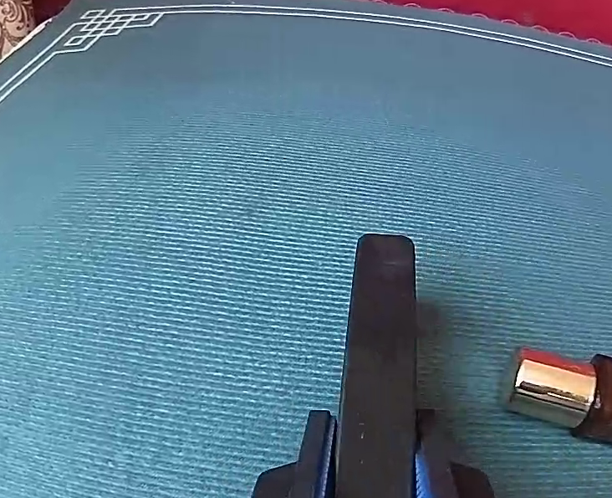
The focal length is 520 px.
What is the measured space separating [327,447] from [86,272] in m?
0.107

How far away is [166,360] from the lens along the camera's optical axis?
0.464 ft

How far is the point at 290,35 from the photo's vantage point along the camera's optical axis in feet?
1.037

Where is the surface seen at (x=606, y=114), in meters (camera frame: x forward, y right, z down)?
(0.272, 0.183, -0.088)

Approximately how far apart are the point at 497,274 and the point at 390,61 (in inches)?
6.84

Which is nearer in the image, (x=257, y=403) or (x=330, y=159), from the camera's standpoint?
(x=257, y=403)

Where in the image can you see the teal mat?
(81, 255)

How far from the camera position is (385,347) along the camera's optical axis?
0.115 metres

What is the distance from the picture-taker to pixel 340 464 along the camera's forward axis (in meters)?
0.095

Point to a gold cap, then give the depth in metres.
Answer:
(551, 388), 0.120 metres

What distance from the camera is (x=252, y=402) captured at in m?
0.133

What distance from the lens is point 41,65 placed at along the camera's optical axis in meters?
0.290

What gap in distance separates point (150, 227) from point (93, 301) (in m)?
0.037

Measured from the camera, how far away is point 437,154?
22.1 centimetres

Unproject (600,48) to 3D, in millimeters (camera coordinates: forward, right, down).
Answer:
(368, 248, -180)

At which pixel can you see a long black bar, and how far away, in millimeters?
(379, 339), 116 millimeters

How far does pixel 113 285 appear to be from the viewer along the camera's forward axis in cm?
16.0

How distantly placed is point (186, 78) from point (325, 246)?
149 millimetres

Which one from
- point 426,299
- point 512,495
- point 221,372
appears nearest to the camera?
point 512,495

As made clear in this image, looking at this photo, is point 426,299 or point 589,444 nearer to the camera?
point 589,444
